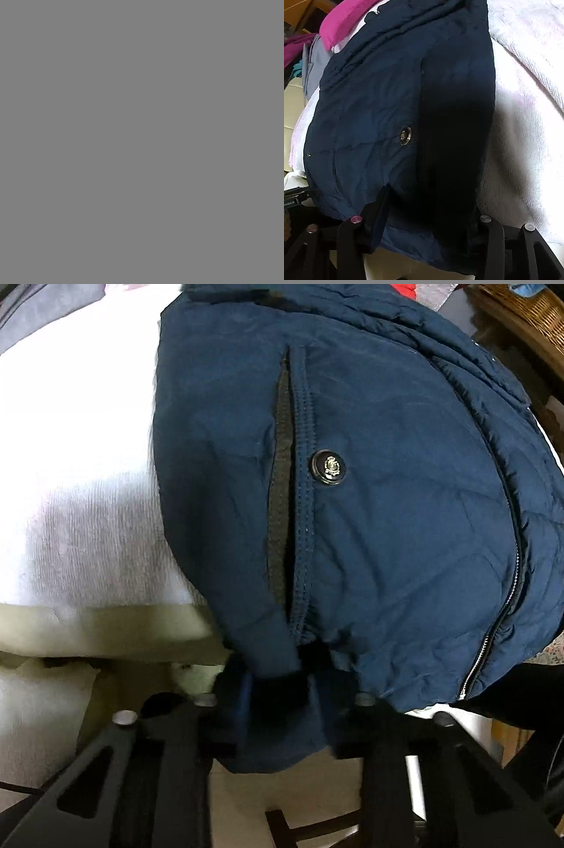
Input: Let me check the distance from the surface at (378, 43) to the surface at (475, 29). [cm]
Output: 16.6
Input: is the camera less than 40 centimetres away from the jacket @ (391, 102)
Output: yes
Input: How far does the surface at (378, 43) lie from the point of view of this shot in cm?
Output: 21.1
